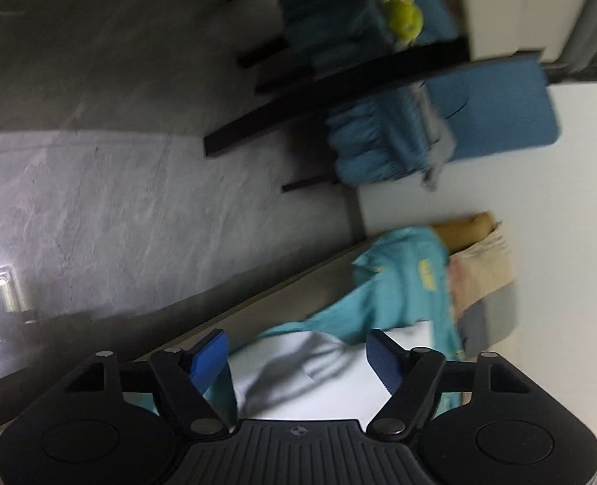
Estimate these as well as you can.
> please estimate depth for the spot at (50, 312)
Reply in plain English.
Looks like 0.363 meters.
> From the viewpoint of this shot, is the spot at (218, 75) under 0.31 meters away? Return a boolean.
False
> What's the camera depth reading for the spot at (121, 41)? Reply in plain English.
0.491 meters, roughly.
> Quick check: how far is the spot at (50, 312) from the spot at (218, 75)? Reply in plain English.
My estimate is 0.686 meters.
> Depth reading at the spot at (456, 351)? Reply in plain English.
Close to 0.719 meters.
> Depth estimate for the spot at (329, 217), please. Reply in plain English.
1.108 meters or so.
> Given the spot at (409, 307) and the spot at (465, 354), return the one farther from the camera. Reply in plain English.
the spot at (465, 354)
